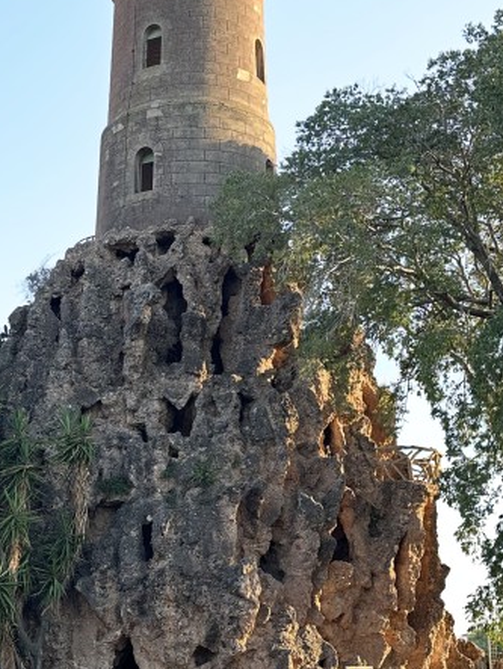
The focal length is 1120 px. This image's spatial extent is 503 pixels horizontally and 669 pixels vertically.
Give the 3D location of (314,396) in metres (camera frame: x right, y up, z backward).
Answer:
(1.56, -1.52, -27.86)

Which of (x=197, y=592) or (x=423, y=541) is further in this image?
(x=423, y=541)

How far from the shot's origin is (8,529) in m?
24.5

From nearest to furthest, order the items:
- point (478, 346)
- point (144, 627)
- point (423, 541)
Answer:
point (478, 346), point (144, 627), point (423, 541)

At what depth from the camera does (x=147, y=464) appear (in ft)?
86.1

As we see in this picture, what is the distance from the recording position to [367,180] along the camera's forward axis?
78.6 feet

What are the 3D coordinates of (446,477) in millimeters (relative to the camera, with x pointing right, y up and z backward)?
(4029, -2960, -23606)

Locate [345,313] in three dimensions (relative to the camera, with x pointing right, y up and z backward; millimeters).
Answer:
(2064, 475, -24821)

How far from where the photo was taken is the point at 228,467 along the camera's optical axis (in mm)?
25577

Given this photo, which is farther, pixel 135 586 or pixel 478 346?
pixel 135 586

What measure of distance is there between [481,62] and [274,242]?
6.98 metres

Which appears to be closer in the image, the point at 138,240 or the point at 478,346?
the point at 478,346

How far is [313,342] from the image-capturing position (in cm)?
2500

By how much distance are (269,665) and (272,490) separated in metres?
3.86

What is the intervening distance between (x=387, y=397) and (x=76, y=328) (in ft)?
28.5

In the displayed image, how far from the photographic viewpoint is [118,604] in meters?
24.9

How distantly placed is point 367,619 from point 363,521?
2345mm

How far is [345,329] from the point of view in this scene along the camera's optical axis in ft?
83.9

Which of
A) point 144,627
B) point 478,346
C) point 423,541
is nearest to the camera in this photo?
point 478,346

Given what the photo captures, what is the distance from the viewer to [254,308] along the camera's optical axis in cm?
2941

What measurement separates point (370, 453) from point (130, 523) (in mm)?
7211

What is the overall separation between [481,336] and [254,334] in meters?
8.95

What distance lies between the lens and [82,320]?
29564 mm
